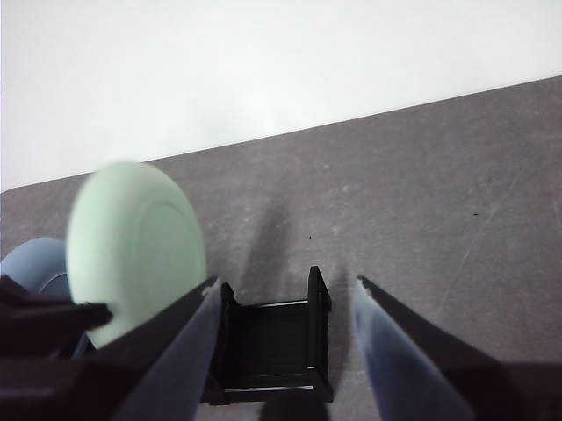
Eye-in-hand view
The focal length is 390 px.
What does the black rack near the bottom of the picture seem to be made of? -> It seems to be made of plastic.
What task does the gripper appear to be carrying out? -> It seems to be moving a plate to or from a black rack.
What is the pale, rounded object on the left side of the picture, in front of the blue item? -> It is a light green plate.
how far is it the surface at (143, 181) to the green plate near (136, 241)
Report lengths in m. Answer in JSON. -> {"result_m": 0.057}
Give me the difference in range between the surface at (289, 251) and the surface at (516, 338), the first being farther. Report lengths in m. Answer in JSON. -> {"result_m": 0.170}
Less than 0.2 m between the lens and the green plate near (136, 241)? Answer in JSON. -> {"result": false}
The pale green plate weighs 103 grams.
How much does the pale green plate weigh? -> 103 grams
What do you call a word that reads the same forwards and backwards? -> It is called a palindrome.
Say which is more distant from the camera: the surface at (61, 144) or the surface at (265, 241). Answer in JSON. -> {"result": "surface at (61, 144)"}
